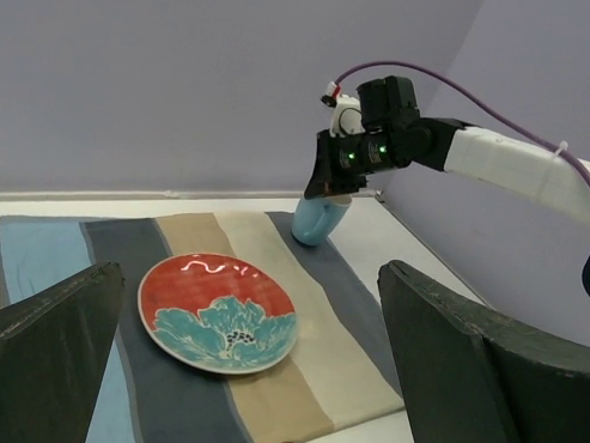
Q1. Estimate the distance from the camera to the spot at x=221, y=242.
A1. 75.7 cm, roughly.

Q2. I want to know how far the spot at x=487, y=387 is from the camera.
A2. Somewhere near 8.0 cm.

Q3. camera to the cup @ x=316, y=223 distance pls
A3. It's roughly 78.9 cm from the lens.

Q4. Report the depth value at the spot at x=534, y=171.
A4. Roughly 51.8 cm from the viewpoint.

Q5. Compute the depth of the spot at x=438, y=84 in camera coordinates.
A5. The spot at x=438, y=84 sits about 105.1 cm away.

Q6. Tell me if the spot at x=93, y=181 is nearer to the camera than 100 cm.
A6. yes

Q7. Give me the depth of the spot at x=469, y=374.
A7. 8.8 cm.

